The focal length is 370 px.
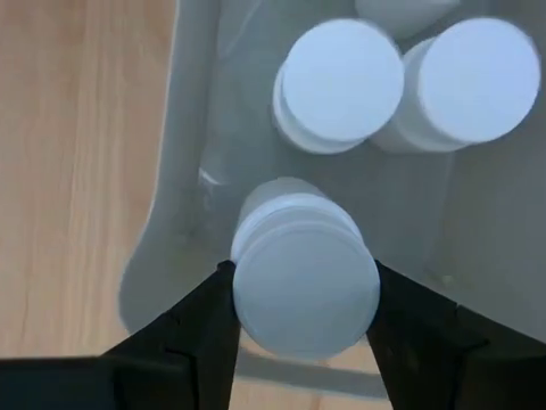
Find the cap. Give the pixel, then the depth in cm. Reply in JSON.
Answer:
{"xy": [373, 298], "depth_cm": 8.3}

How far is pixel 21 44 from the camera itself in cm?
17.6

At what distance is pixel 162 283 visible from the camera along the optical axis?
135 millimetres

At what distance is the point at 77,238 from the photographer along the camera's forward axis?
188 mm

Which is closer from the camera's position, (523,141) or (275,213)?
(275,213)

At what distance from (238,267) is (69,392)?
48mm

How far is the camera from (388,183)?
183 millimetres

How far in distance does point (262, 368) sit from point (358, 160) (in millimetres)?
109

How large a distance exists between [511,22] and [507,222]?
9.1cm

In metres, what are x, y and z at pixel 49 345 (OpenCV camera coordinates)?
(-0.122, 0.077, 0.195)

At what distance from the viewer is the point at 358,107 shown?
110 millimetres

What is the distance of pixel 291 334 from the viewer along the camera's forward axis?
0.08 meters

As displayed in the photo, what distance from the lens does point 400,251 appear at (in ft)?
0.62

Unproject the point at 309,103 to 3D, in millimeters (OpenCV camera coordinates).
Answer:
(11, -30, 110)

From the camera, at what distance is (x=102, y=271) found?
0.624ft

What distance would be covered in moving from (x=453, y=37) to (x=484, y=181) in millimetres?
73

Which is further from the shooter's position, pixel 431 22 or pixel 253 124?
pixel 253 124
